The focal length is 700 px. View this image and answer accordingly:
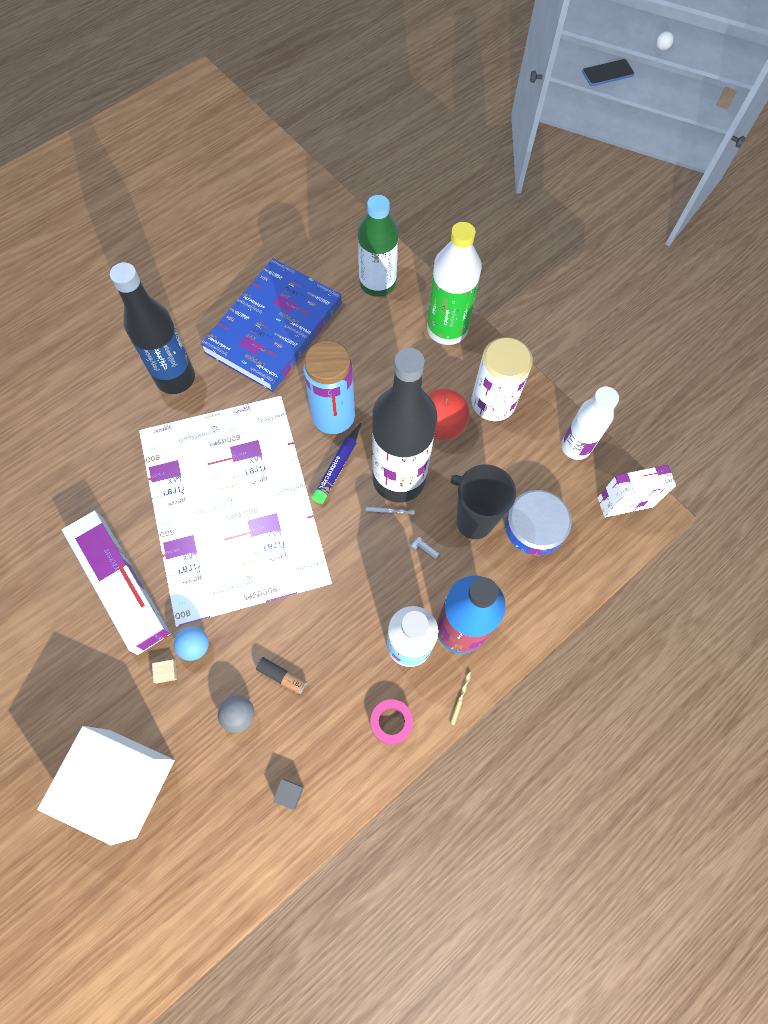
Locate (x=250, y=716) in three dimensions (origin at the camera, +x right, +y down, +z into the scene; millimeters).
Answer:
(-161, 247, 842)

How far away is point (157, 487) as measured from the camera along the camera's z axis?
0.978 m

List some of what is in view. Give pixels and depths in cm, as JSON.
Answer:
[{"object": "cup", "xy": [484, 499], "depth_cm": 94.7}, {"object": "cube", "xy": [288, 794], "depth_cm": 81.8}]

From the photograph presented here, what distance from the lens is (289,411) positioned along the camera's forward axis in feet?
3.356

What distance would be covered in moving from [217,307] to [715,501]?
1.332 m

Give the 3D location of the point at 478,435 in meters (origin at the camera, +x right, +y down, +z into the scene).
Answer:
(0.137, -0.111, 1.014)

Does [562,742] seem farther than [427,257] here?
No

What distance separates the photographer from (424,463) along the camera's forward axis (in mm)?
881

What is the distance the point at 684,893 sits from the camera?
1.465m

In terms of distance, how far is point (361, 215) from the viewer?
3.777 ft

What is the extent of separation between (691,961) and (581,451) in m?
1.150

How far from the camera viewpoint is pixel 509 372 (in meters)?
0.910

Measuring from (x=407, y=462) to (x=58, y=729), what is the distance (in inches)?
21.39

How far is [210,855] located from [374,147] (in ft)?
6.744

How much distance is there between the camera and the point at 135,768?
0.768 m

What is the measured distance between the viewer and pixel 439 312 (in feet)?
3.286

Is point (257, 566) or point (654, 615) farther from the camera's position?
point (654, 615)

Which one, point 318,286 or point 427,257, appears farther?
point 427,257
